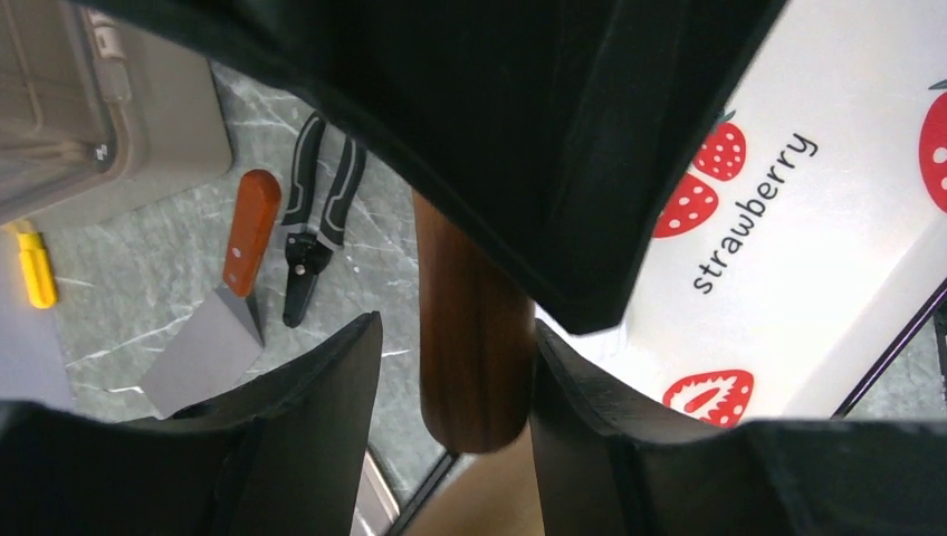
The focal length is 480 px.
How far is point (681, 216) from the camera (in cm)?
30.4
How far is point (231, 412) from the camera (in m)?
0.074
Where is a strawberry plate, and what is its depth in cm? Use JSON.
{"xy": [791, 285], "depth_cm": 29.1}
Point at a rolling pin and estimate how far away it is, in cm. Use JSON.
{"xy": [478, 343], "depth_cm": 10.7}
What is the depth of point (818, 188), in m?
0.282
